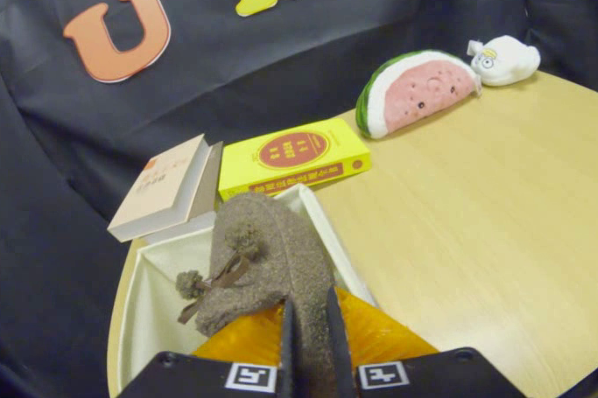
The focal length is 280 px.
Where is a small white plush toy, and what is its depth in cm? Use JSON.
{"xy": [505, 59], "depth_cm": 52.5}
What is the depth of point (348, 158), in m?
0.48
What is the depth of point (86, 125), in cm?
63.5
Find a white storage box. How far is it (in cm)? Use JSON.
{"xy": [151, 333], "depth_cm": 18.0}
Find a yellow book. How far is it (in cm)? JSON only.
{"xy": [311, 154], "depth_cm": 50.4}
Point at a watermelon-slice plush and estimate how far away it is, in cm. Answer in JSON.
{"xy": [424, 81], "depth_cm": 52.2}
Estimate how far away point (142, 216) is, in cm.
38.0
